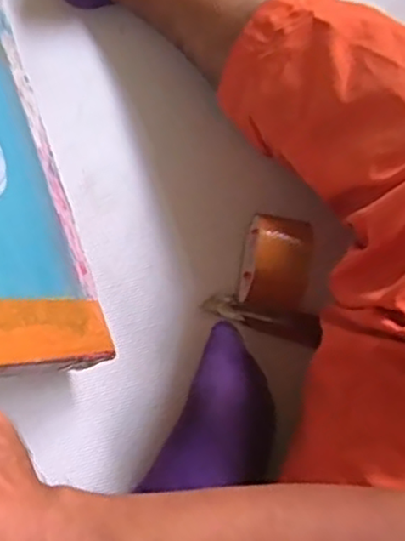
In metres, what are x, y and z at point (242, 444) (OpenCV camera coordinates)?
(0.031, 0.145, 0.599)

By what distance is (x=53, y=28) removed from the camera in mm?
693

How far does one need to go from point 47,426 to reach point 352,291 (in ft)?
0.965

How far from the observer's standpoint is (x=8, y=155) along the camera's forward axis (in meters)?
0.576

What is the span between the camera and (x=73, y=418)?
62.9 cm

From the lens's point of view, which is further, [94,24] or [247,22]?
[94,24]

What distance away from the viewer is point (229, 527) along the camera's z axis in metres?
0.379

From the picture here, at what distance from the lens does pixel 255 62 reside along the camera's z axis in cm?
61.1

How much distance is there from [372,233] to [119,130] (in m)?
0.282

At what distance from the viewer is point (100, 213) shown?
66.6 centimetres

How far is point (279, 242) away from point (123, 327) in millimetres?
170

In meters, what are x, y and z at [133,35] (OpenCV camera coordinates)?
(-0.072, -0.248, 0.691)

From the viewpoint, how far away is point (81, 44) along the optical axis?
695 millimetres

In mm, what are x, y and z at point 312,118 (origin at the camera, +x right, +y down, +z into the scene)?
(92, -130, 583)

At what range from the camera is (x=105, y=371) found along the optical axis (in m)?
0.641

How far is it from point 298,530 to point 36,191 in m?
0.362

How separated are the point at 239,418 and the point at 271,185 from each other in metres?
0.236

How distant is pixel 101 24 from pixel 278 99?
0.224m

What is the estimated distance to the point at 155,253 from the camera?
670mm
